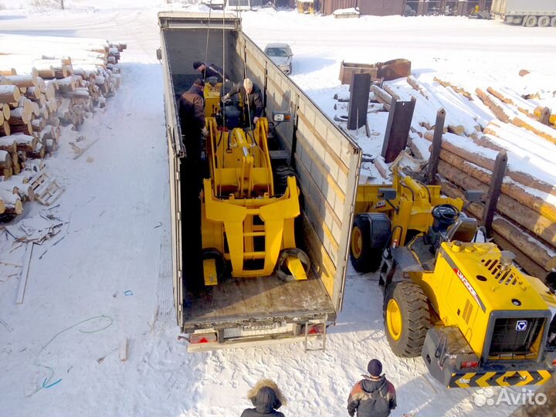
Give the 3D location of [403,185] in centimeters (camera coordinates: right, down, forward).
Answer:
(214, -39, 777)

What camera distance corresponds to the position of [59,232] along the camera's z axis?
852cm

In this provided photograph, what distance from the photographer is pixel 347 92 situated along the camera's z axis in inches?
698

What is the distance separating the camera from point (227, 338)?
5.62 meters

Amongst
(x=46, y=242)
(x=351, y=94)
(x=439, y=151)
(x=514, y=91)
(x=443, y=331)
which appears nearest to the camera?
(x=443, y=331)

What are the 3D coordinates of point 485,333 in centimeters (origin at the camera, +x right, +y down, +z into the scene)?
(224, 135, 491)

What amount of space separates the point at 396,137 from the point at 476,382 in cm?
795

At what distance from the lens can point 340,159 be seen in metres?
5.31

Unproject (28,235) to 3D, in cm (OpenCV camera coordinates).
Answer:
(-451, 48, 824)

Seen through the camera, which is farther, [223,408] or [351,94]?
[351,94]

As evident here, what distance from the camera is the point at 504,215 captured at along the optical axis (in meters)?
8.94

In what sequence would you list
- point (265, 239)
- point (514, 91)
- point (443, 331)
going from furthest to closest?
point (514, 91), point (265, 239), point (443, 331)

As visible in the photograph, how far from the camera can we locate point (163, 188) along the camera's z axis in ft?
33.8

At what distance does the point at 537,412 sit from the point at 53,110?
39.6 ft

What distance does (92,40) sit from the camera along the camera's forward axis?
19.3m

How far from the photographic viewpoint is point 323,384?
5680 mm

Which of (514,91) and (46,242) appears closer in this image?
(46,242)

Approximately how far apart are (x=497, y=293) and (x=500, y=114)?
11151mm

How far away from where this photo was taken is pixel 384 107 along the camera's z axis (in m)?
15.7

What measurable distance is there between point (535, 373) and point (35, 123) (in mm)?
10510

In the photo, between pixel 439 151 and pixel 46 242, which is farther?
pixel 439 151

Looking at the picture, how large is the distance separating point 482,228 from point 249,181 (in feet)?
11.0

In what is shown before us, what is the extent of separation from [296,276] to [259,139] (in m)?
2.68
